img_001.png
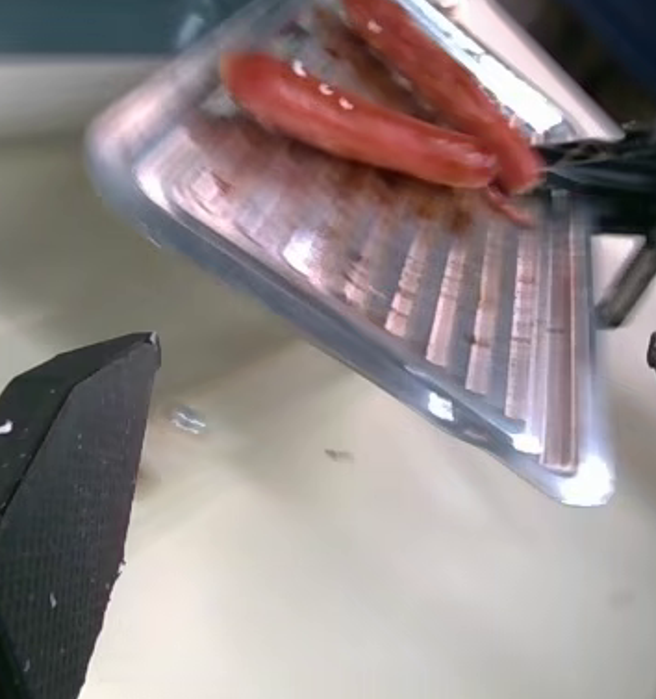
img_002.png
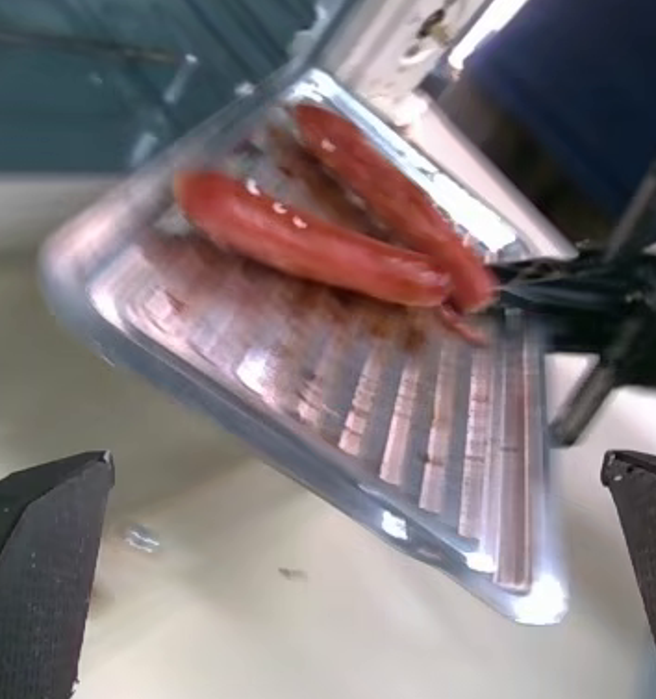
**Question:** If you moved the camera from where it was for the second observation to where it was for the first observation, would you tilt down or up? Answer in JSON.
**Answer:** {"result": "down"}

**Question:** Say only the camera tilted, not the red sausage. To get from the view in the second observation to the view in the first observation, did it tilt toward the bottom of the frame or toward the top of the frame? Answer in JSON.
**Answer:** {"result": "toward the bottom of the frame"}

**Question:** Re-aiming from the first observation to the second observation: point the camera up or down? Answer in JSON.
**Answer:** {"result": "up"}

